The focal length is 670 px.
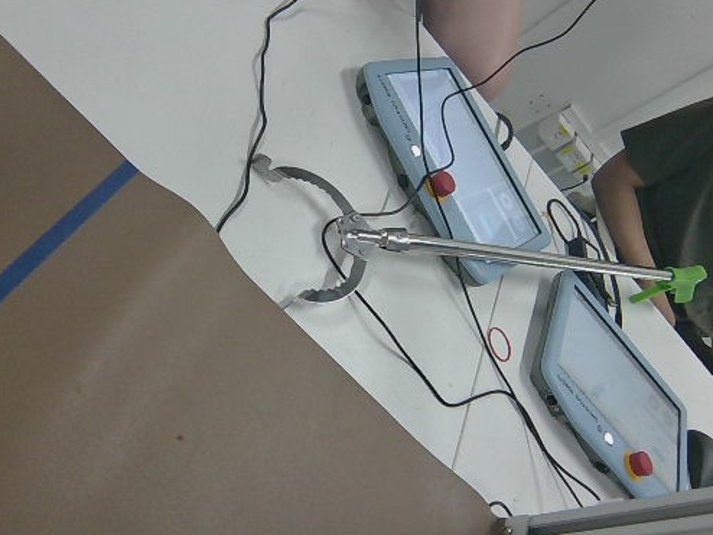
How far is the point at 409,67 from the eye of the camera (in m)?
0.865

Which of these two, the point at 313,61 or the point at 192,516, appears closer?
the point at 192,516

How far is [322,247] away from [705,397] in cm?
86.4

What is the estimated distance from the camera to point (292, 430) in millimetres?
412

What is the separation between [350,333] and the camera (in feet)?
2.091

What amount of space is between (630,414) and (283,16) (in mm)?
665

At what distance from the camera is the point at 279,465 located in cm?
39.5

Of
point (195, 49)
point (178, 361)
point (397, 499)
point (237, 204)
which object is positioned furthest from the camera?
point (195, 49)

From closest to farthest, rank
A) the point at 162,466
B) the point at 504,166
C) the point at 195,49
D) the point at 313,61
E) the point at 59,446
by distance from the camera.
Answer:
the point at 59,446 → the point at 162,466 → the point at 195,49 → the point at 313,61 → the point at 504,166

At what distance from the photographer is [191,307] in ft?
1.292

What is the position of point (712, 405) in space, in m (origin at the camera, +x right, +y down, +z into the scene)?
(0.612, 0.239, 1.197)

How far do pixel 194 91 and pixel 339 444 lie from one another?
0.365 metres

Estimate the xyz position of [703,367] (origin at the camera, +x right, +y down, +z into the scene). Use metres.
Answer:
(0.626, 0.179, 1.252)

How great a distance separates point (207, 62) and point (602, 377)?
625 mm

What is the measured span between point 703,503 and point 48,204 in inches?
16.27

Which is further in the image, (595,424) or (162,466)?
(595,424)

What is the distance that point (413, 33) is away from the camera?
98.0cm

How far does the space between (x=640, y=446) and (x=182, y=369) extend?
27.58 inches

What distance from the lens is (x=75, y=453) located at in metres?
0.317

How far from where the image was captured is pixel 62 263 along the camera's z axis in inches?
13.69

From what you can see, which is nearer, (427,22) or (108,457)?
(108,457)

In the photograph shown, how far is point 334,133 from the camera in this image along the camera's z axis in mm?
746

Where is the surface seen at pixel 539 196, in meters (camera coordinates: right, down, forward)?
(0.282, -0.110, 1.053)
